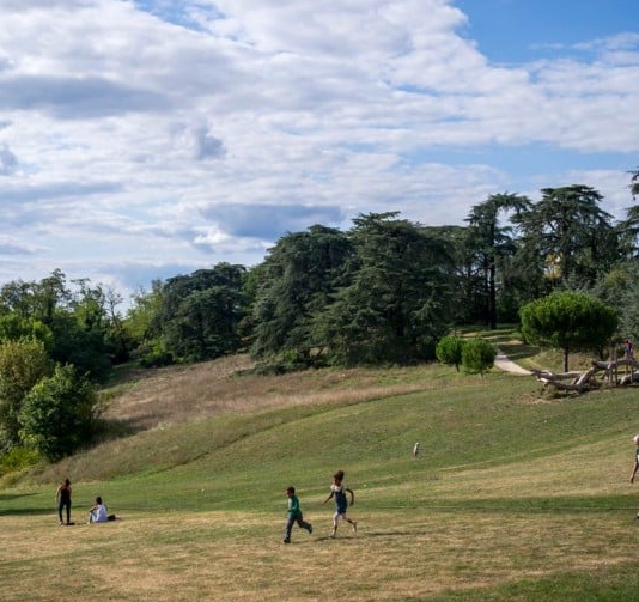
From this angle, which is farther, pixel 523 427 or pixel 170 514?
pixel 523 427

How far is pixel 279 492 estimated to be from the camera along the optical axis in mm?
35078

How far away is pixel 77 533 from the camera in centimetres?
2866

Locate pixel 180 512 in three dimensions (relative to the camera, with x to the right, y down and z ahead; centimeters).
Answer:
(-496, 753, 3142)

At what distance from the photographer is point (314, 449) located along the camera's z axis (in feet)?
152

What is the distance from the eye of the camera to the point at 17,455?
6285 centimetres

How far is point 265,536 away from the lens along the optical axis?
2315 centimetres

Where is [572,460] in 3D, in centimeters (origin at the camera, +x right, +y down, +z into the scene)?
(960, 604, 3389)

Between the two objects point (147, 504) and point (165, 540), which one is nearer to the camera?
point (165, 540)

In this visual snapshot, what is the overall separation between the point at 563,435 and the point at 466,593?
2666 cm

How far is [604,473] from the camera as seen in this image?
95.7ft

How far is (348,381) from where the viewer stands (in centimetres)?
7346

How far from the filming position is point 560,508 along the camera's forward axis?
23.6 meters

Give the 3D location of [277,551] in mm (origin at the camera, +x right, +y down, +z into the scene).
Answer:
(-1009, 5919, 21011)

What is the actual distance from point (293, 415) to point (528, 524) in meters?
34.6

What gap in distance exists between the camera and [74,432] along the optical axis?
2469 inches

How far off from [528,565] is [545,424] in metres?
27.2

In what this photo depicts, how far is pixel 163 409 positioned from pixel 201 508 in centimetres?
3710

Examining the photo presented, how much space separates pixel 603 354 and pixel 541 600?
2202 inches

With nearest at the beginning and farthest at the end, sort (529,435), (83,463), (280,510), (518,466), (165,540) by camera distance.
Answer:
(165,540), (280,510), (518,466), (529,435), (83,463)

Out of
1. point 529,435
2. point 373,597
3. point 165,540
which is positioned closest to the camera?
point 373,597

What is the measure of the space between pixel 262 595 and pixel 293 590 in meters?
0.61

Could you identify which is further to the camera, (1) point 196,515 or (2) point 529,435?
(2) point 529,435
